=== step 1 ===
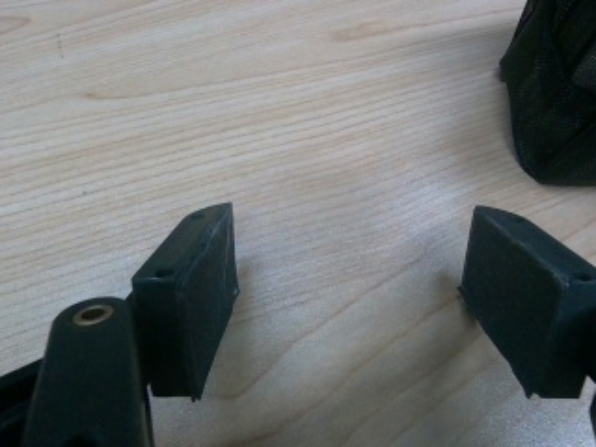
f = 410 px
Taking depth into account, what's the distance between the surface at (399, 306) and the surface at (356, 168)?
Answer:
Approx. 1.8 inches.
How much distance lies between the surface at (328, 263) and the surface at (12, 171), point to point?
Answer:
Approx. 4.0 inches.
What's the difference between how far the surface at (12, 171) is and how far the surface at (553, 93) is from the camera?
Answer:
Approx. 1.0 inches.
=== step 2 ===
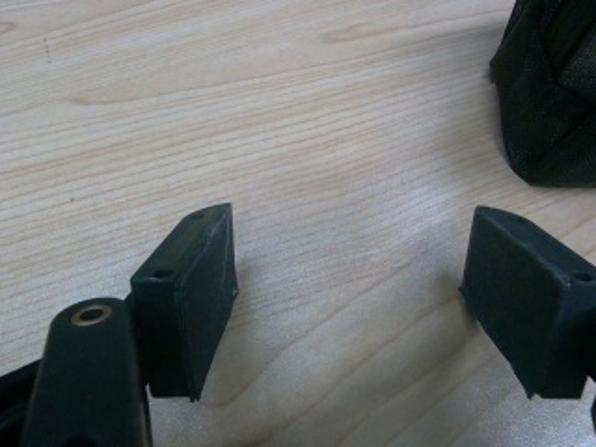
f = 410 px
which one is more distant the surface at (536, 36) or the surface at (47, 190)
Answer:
The surface at (47, 190).
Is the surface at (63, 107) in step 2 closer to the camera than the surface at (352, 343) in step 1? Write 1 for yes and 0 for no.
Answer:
0
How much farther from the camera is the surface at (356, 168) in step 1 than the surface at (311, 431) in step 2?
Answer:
1.3 inches.
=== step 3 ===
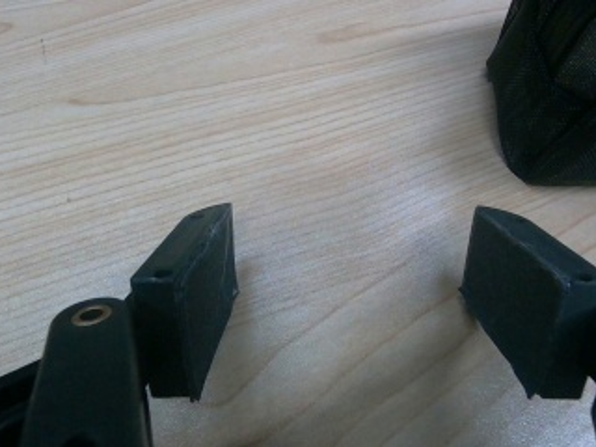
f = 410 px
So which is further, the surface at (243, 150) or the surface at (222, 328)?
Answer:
The surface at (243, 150).
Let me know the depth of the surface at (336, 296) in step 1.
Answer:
Approx. 4.2 inches.
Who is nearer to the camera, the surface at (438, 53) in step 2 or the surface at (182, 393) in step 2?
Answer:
The surface at (182, 393) in step 2.
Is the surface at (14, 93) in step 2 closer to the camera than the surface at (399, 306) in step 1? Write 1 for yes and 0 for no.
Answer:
0
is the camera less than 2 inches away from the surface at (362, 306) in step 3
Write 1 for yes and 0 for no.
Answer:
0
